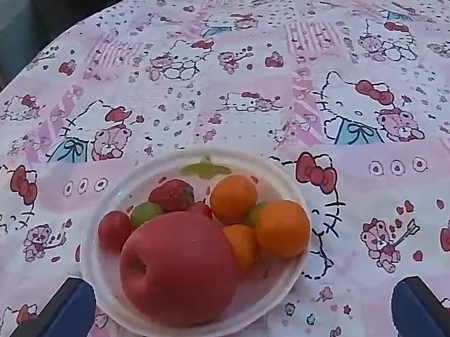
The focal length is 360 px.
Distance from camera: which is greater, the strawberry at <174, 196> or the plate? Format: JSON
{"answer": "strawberry"}

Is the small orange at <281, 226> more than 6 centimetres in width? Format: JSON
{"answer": false}

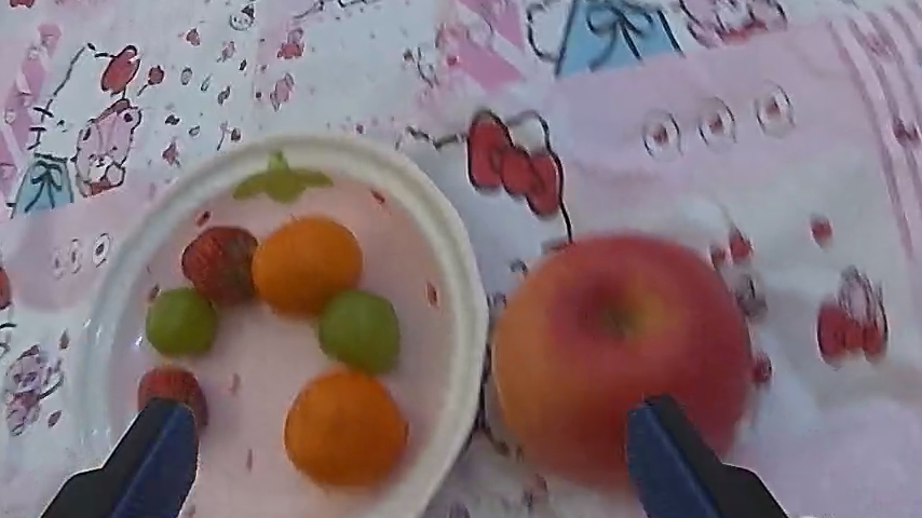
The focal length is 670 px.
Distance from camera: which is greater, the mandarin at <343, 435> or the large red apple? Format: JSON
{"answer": "mandarin"}

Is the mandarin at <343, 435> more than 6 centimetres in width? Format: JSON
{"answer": false}

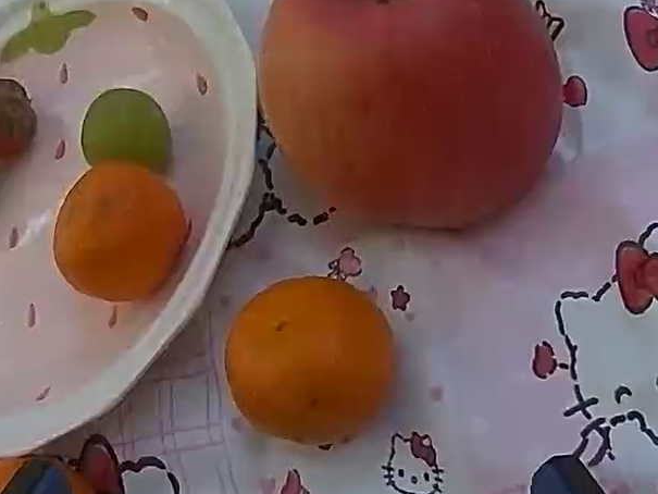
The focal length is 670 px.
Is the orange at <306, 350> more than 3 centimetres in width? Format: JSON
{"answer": true}

